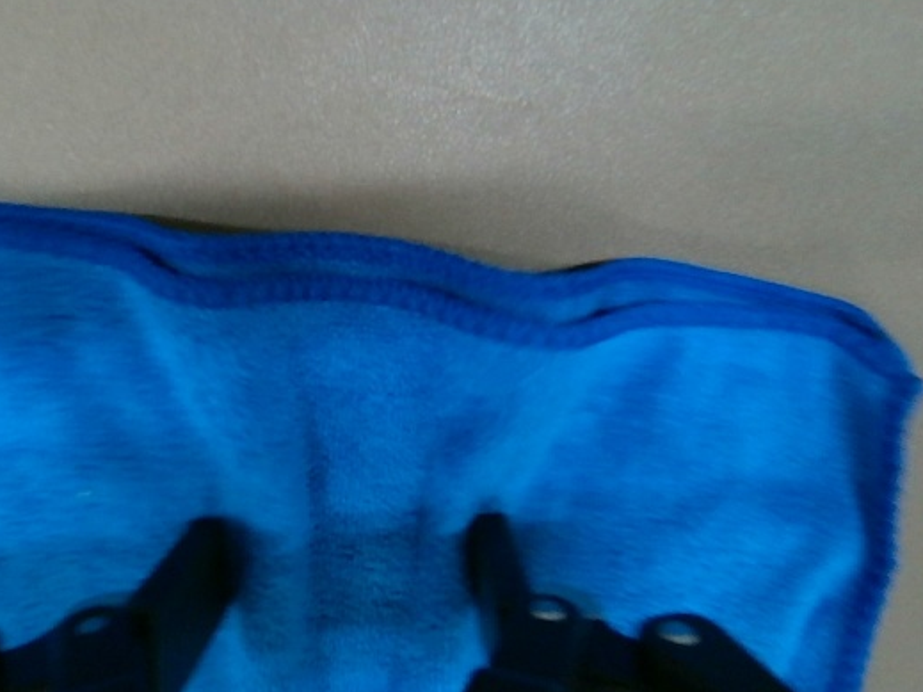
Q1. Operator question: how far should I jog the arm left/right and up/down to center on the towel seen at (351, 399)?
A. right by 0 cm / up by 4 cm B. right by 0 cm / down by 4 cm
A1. A

